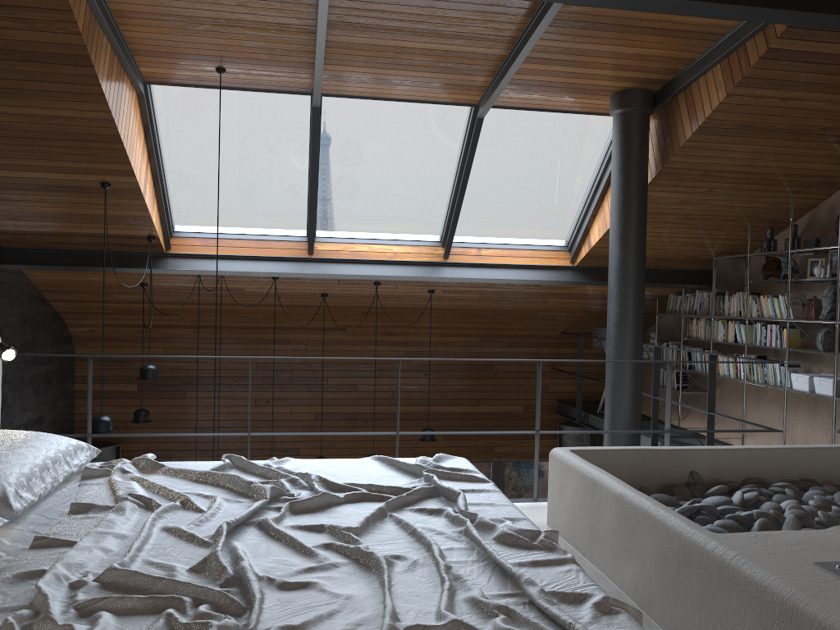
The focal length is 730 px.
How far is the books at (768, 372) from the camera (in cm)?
649.2
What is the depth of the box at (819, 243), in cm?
592.9
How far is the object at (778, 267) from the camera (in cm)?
644.2
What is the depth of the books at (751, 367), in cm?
672.5
